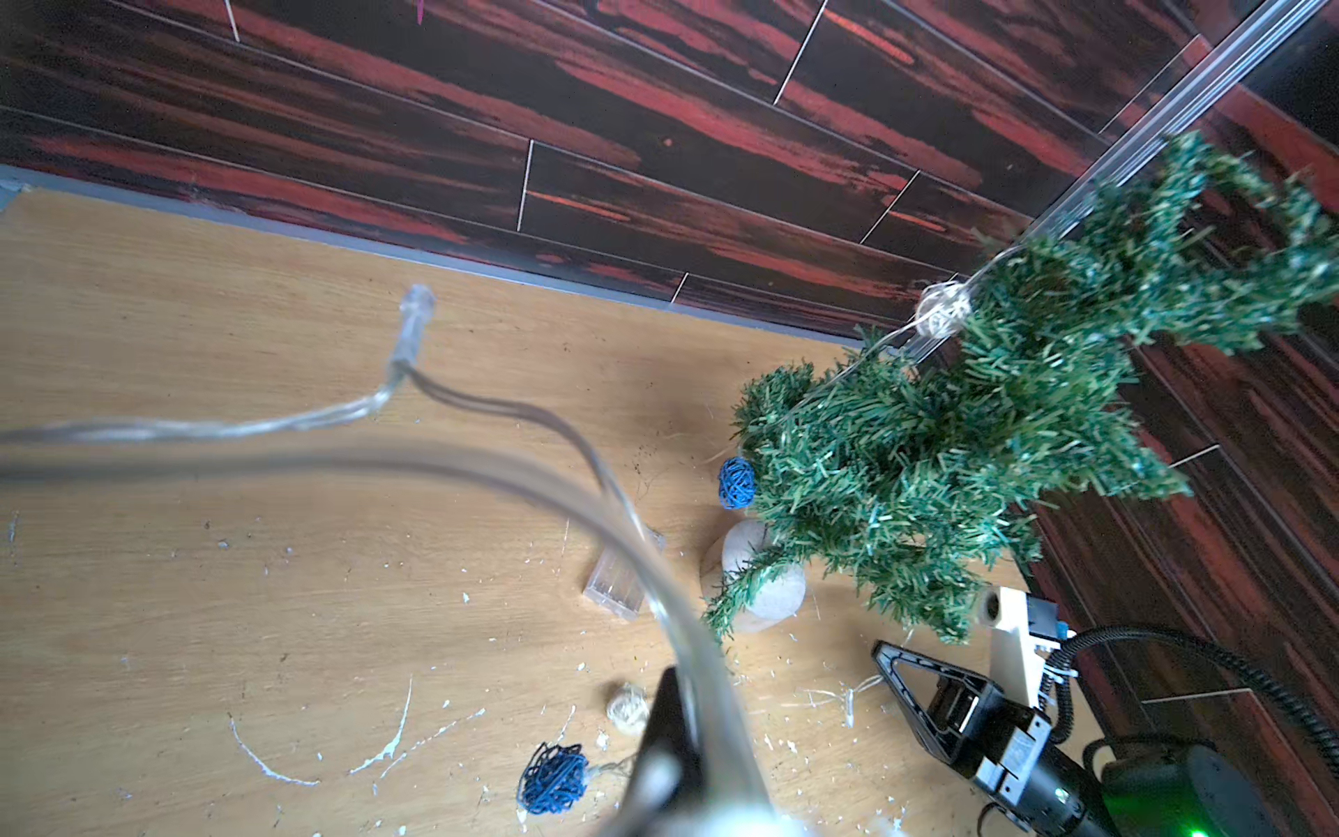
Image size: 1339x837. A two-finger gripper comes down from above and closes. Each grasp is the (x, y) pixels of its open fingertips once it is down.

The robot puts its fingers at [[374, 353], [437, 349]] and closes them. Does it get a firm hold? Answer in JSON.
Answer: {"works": true}

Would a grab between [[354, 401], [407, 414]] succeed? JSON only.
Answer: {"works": false, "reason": "off_balance"}

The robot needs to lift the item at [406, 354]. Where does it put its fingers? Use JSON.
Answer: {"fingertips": [[381, 345], [430, 358]]}

